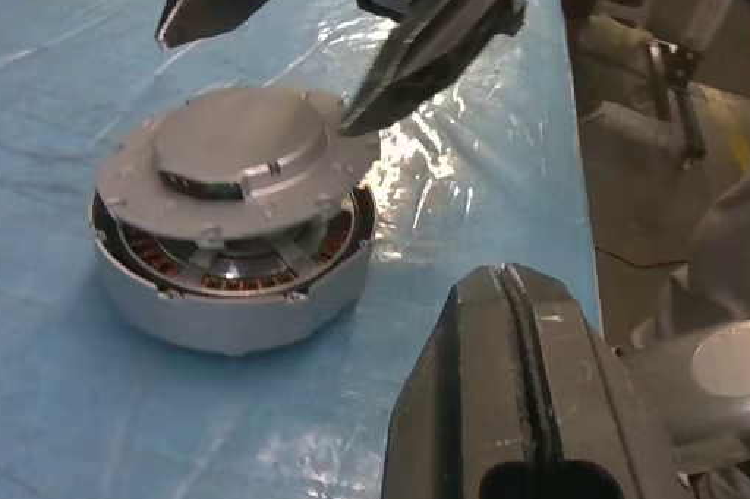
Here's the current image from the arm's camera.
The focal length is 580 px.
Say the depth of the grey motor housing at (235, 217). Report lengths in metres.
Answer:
0.170 metres
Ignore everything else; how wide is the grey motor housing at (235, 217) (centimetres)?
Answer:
9.1 centimetres
